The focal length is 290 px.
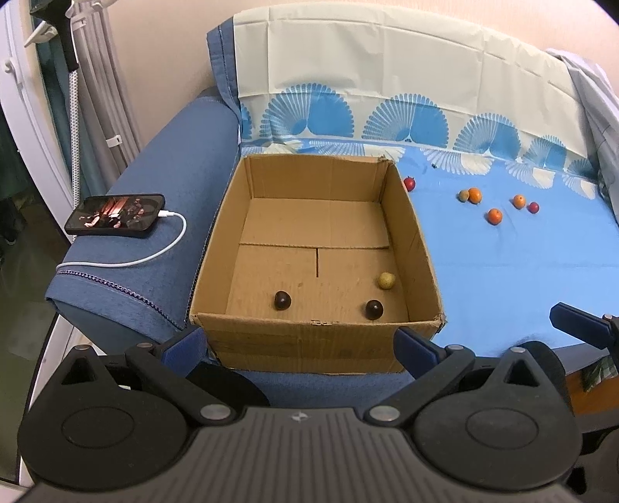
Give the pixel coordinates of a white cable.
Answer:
(154, 255)

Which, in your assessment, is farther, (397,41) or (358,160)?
(397,41)

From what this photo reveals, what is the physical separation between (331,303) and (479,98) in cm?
77.7

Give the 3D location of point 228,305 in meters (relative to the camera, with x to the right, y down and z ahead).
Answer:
(-0.109, 0.068, 0.412)

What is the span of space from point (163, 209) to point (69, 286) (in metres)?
0.177

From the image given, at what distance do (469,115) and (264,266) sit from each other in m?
0.759

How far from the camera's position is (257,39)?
23.09 inches

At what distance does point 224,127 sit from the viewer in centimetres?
62.0

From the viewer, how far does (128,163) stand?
80.7 cm

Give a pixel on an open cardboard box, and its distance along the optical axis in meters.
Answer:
(310, 340), 0.305 meters

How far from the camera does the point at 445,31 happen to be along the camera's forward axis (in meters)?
0.537

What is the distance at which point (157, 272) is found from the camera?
1.083ft

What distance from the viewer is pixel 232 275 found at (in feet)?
1.465

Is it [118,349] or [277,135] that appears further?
[277,135]

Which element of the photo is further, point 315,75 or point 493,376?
point 315,75

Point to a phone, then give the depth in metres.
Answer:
(116,215), 0.338 metres

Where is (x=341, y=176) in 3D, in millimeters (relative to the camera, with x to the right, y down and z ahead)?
(76, -157, 527)

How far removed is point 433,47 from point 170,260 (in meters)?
0.829

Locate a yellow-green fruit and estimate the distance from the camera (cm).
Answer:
(386, 280), 41.2 cm

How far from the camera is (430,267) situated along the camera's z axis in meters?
0.326

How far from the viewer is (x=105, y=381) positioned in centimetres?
6.3
